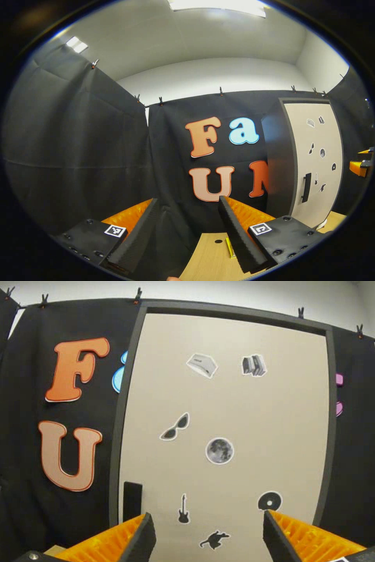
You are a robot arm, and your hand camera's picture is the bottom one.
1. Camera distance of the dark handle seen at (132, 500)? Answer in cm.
About 34.5 cm.
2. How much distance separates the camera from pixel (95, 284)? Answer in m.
1.450 m, roughly.
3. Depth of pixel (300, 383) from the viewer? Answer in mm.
Its depth is about 374 mm.
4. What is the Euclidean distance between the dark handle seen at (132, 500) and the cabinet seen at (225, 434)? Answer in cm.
Straight line: 19.5 cm.
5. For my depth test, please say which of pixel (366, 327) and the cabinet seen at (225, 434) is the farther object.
Pixel (366, 327), it's more distant.
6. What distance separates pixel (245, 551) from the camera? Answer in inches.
About 13.9 in from the camera.
